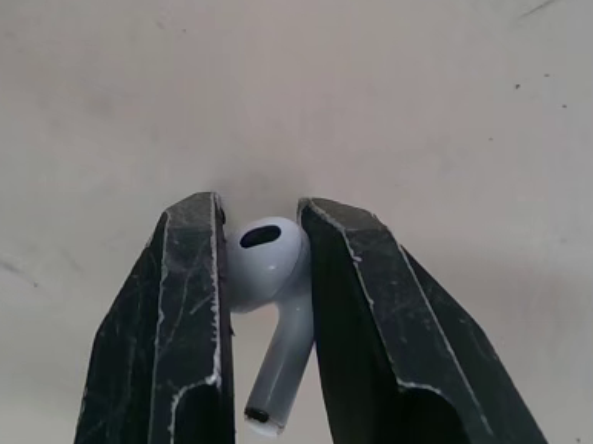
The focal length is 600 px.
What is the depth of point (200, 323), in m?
0.064
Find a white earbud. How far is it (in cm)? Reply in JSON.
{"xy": [269, 252], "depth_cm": 9.3}
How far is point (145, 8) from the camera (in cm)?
10.2
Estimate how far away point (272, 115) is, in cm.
10.4
